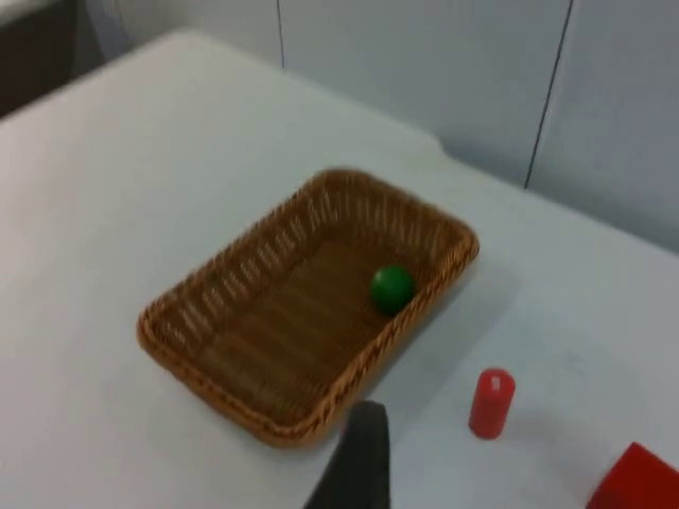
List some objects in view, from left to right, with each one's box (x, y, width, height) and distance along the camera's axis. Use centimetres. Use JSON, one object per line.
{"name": "brown wicker basket", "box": [138, 170, 340, 276], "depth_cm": 61.7}
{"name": "green ball", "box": [370, 265, 45, 50], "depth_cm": 60.2}
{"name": "red cylinder", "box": [469, 368, 47, 71], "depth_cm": 50.8}
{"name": "red block", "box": [587, 443, 92, 66], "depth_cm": 46.9}

